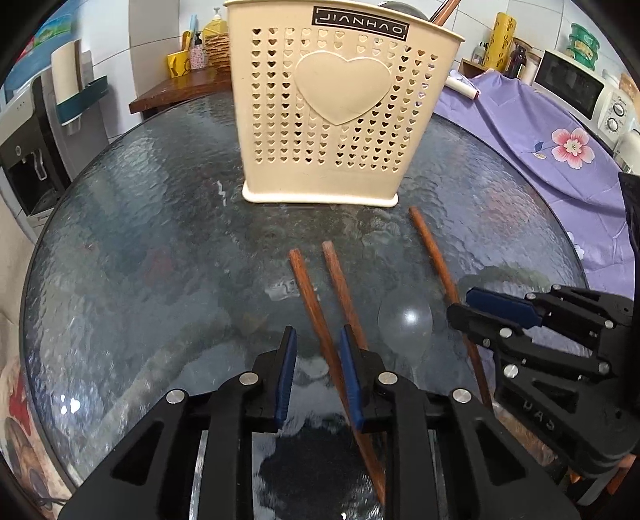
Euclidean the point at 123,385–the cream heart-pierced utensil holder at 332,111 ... 0.211 m
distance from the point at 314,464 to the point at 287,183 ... 0.186 m
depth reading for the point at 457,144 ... 0.346 m
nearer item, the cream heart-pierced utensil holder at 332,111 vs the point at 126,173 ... The cream heart-pierced utensil holder at 332,111
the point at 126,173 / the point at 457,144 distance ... 0.509 m
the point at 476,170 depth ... 0.295 m
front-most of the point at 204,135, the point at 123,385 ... The point at 123,385
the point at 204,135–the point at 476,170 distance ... 0.391 m
